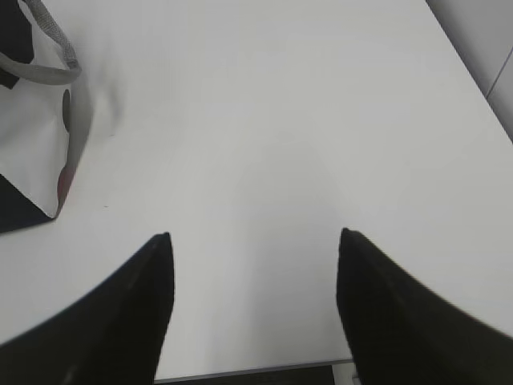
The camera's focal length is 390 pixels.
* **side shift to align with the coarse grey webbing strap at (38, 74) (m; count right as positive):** -0.187
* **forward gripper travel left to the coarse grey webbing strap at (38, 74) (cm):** 26.4
